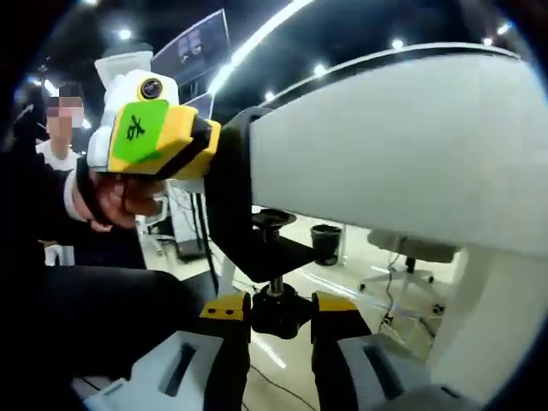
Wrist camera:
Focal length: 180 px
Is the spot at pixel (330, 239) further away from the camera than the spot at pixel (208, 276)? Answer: yes
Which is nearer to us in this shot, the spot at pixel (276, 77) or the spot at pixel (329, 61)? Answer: the spot at pixel (329, 61)
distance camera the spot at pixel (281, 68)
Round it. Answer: 2.8 m
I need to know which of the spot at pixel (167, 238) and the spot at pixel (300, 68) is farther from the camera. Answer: the spot at pixel (300, 68)
